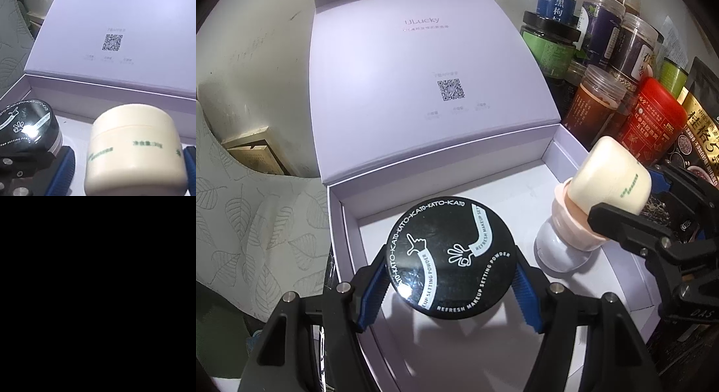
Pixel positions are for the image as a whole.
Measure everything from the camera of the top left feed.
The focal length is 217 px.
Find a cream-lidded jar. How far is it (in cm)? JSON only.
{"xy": [134, 149], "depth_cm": 8.7}
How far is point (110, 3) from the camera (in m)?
0.240
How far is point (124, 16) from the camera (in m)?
0.228
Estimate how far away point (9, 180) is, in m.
0.119
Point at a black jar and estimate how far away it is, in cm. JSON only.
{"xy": [24, 126], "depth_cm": 17.0}
